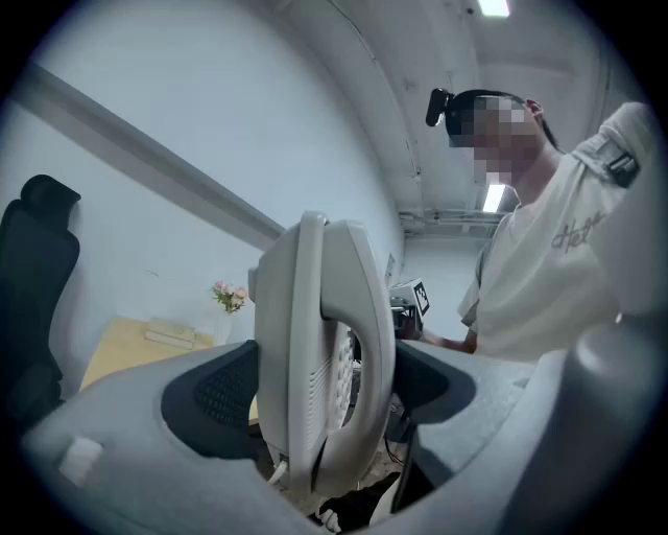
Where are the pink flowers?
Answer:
They are in a white vase by the yellow table.
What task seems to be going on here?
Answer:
A desk telephone is being gripped and held up, perhaps to move it.
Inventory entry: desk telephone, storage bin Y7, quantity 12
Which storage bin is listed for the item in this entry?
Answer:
Bin Y7
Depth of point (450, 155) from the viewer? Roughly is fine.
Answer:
1.4m
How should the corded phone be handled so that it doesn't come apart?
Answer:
Hold both parts together firmly
